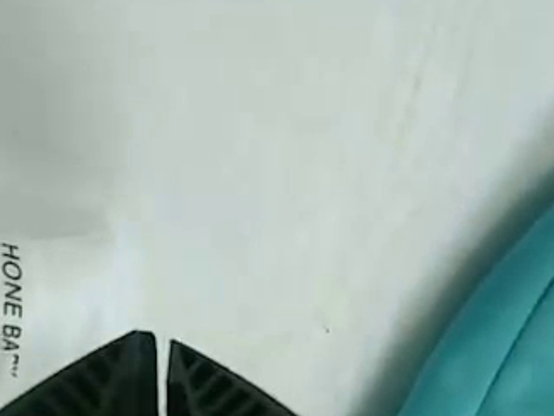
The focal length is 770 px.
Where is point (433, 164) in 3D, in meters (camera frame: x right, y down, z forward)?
(0.032, -0.009, 0.162)

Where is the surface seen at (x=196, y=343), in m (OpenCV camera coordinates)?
(-0.017, 0.029, 0.164)

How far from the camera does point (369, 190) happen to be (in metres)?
0.161

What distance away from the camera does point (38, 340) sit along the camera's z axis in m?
0.159

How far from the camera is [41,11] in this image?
14.6 centimetres

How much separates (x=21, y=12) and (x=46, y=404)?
7.8cm

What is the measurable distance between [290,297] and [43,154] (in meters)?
0.059

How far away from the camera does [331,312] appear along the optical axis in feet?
0.544

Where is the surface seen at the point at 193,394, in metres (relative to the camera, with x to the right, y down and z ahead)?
(-0.012, 0.028, 0.113)

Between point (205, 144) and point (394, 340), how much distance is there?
0.059 m

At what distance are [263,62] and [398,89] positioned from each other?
0.090 ft

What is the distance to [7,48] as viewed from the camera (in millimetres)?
146

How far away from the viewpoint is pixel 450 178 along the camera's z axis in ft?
0.535

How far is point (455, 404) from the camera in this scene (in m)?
0.155

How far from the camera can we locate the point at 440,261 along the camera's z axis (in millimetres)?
167

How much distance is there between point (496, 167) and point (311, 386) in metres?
0.060

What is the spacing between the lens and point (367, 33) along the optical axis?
0.155 meters
